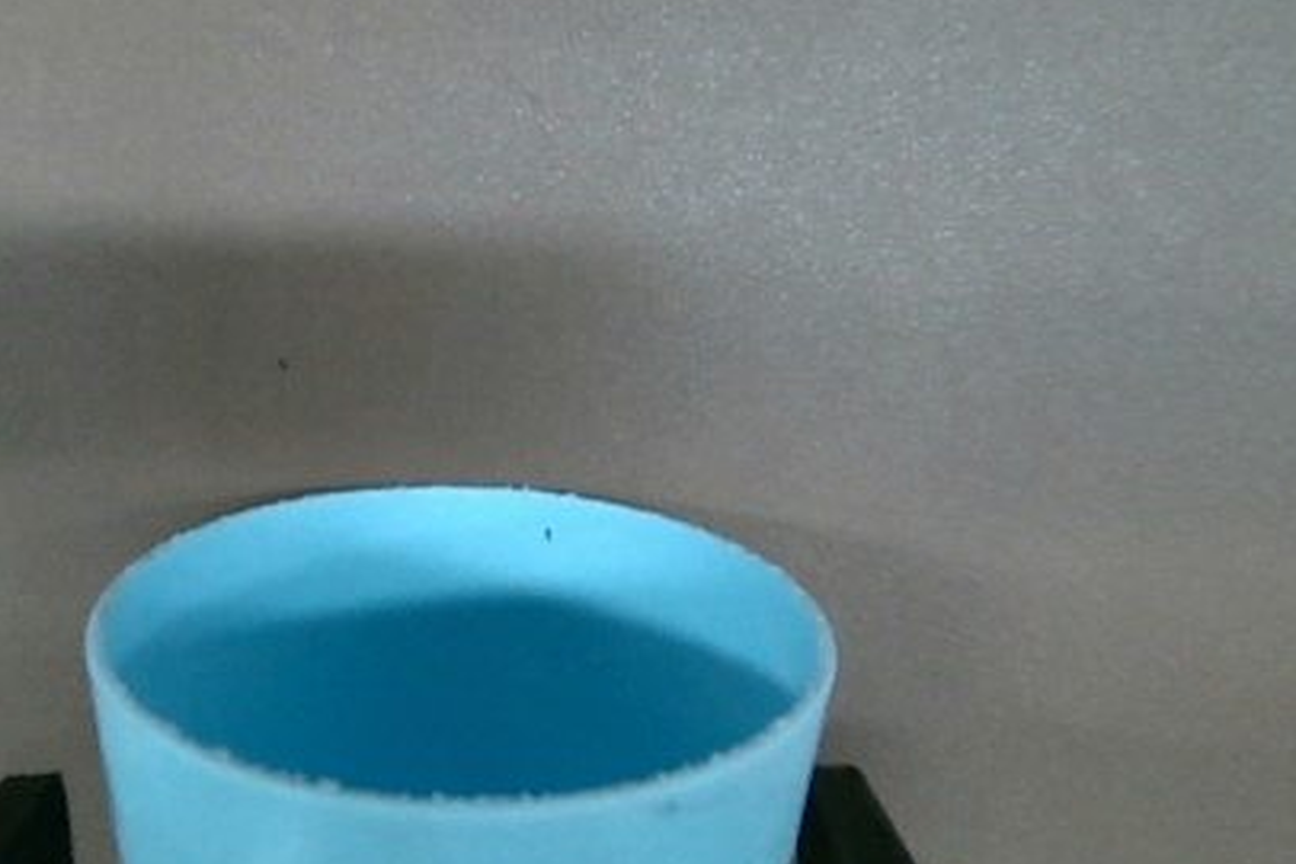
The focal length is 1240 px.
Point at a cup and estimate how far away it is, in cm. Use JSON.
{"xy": [462, 753], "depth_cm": 16.3}
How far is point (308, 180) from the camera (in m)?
0.153
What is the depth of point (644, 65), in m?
0.150
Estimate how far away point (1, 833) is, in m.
0.133
